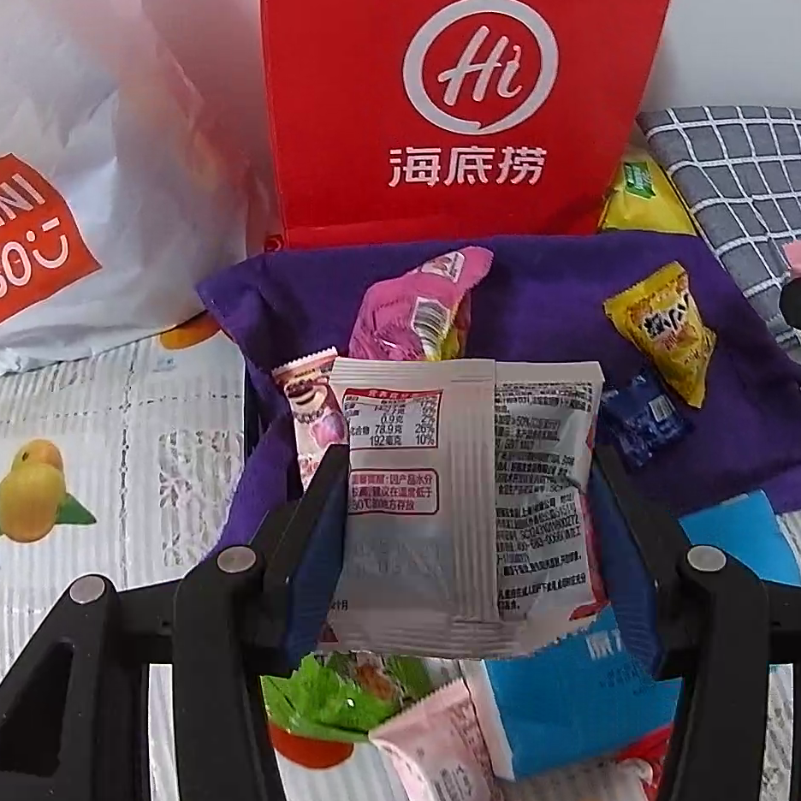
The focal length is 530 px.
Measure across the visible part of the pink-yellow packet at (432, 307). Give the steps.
Real size: about 5.3 cm
Endpoints: (371, 287), (469, 319)
Apparent size = sqrt((469 - 371)^2 + (319 - 287)^2) = 103 px
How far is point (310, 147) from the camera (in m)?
0.268
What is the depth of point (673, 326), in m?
0.308
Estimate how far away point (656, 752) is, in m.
0.164
